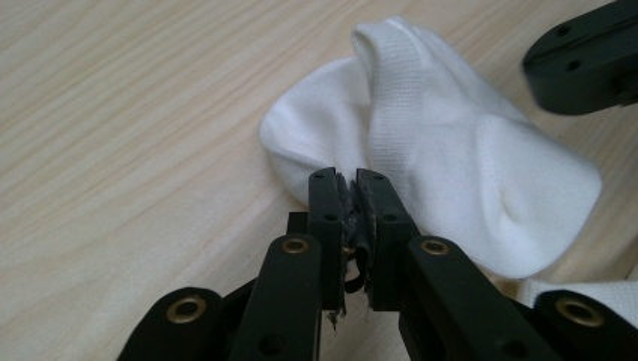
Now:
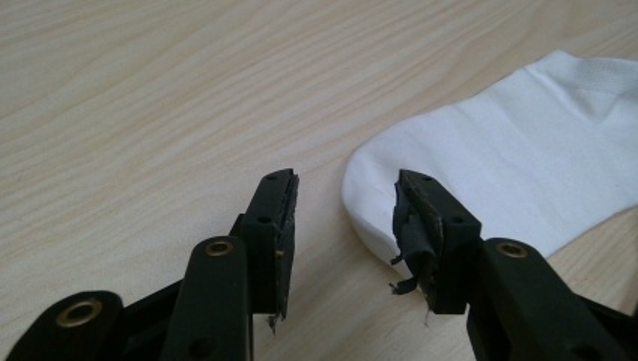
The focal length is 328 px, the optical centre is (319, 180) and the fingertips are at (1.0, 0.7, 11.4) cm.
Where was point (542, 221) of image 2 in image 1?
[431, 220]
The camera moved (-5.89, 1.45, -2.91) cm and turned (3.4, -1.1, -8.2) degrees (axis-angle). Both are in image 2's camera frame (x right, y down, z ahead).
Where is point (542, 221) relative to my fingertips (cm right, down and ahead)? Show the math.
In image 1: (431, 220)
Lens distortion: small
Without the rotation = (431, 220) rotated by (-3.4, 1.1, 8.2) degrees = (431, 257)
Disparity in x = 431 - 542 = -111 px
Pixels from centre = 431 - 319 = 112 px
Depth = (focal length × move right - pixels from centre × move ahead) / disparity = (328 × (-5.89) - 112 × (-2.91)) / (-111) = (-1931.92 - (-325.92)) / (-111) = -1606 / (-111) = 14.5 cm
Right of the camera = (x - centre x) × depth / focal length = (542 - 319) × 14.5 / 328 = 9.9 cm
Down from the camera = (y - centre y) × depth / focal length = (221 - 180) × 14.5 / 328 = 1.8 cm
Offset = (right, down, depth) - fingertips = (9.9, 1.8, 14.5) - (1.0, 0.7, 11.4) = (8.9, 1.1, 3.1) cm
If I closed now, would that point be between the fingertips? no
